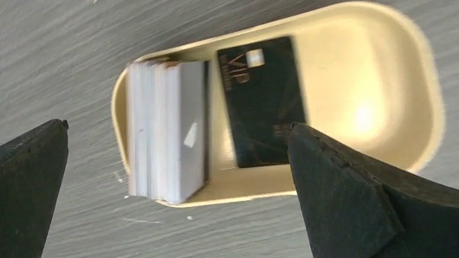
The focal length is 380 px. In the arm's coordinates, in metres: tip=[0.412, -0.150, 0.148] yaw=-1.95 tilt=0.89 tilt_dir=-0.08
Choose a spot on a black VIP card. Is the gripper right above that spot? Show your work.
Black VIP card: pixel (258, 71)
Spot straight below the gripper: (240, 102)
Gap right in the image ≈ 0.013 m
Gap up in the image ≈ 0.022 m
Image right, in the arm's axes = (cos(yaw), sin(yaw)) = (cos(-1.95), sin(-1.95)) = (-0.370, -0.929)
Image up, in the arm's axes = (-sin(yaw), cos(yaw)) = (0.929, -0.370)
Move = gap right × image right + gap up × image up = 0.013 × (-0.370, -0.929) + 0.022 × (0.929, -0.370) = (0.016, -0.020) m
New position = tip + move = (0.412, -0.150) + (0.016, -0.020) = (0.428, -0.170) m
Length of the move = √(0.016² + (-0.020)²) = 0.026 m
Lined up (within 0.02 m)? 0.026 ≥ 0.02, so no
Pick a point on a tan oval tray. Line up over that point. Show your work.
Tan oval tray: pixel (371, 91)
Spot straight below the gripper: (240, 102)
Gap right in the image ≈ 0.083 m
Gap up in the image ≈ 0.010 m
Image right, in the arm's axes = (cos(yaw), sin(yaw)) = (cos(-1.95), sin(-1.95)) = (-0.370, -0.929)
Image up, in the arm's axes = (-sin(yaw), cos(yaw)) = (0.929, -0.370)
Move = gap right × image right + gap up × image up = 0.083 × (-0.370, -0.929) + 0.010 × (0.929, -0.370) = (-0.021, -0.081) m
New position = tip + move = (0.412, -0.150) + (-0.021, -0.081) = (0.391, -0.231) m
Length of the move = √((-0.021)² + (-0.081)²) = 0.084 m
Lined up before moving (within 0.02 m)? 0.084 ≥ 0.02, so no
